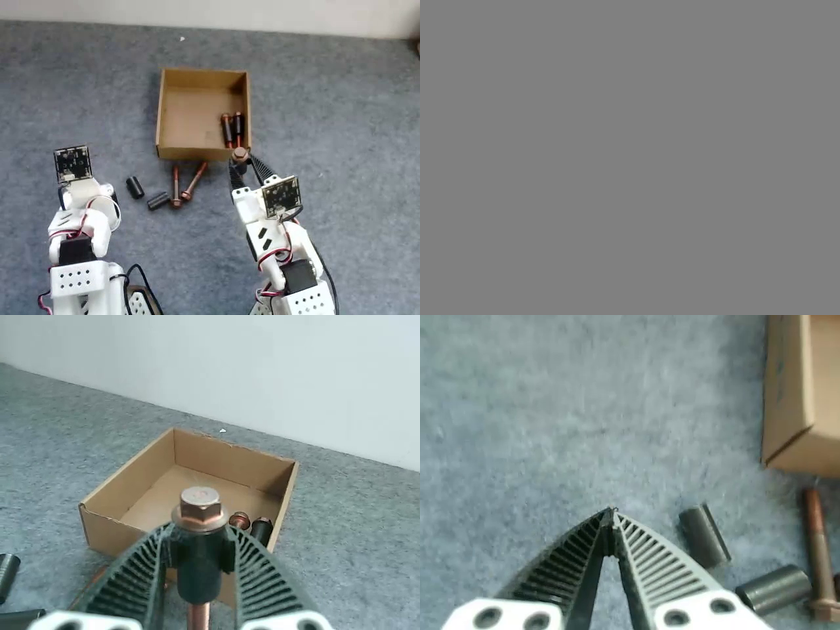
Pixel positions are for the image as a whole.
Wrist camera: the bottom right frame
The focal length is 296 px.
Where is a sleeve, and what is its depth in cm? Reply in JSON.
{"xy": [704, 535], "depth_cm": 16.0}
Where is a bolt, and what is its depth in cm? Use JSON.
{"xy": [816, 551], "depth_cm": 16.3}
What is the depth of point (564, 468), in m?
0.193
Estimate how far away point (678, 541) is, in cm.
17.4
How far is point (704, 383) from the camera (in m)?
0.217
